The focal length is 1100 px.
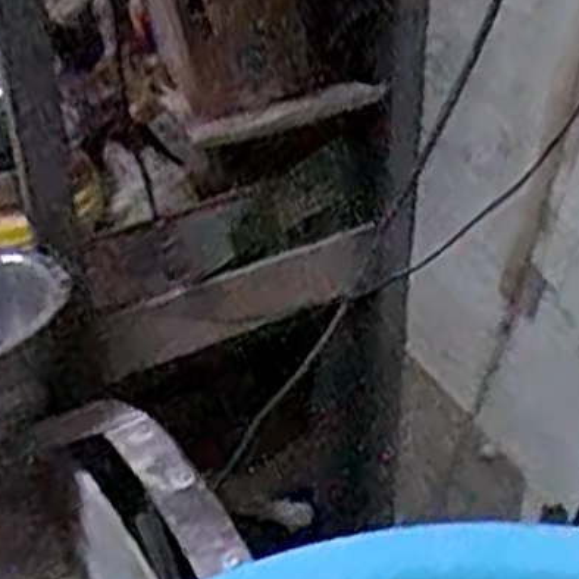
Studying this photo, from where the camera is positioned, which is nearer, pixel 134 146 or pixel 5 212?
pixel 5 212

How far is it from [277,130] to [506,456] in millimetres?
426

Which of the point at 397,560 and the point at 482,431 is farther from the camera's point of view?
the point at 482,431

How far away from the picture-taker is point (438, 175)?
1.191m

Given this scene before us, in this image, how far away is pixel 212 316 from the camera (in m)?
1.191

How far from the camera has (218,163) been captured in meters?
1.109

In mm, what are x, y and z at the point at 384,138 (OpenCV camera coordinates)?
(97, -154, 1129)

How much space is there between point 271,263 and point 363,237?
0.350 ft

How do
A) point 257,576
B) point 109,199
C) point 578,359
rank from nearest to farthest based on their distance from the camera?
point 257,576
point 578,359
point 109,199

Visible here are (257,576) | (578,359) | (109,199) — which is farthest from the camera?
(109,199)

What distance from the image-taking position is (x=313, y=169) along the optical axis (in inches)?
44.53

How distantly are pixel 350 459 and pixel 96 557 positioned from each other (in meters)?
0.483

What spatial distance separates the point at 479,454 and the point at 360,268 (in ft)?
0.801

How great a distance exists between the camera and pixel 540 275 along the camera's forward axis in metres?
1.054

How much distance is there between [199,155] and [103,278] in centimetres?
16.0

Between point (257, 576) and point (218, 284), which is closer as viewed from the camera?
point (257, 576)

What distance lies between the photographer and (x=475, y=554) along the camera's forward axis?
0.466 meters

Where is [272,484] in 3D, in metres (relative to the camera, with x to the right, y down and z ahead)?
(-0.021, 0.238, 1.349)

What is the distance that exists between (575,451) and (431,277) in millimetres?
267

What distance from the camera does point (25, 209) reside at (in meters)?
1.075

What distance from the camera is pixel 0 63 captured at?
1.132 meters

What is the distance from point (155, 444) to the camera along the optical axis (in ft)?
2.769

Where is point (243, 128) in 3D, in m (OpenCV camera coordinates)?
(-0.045, -0.157, 1.081)
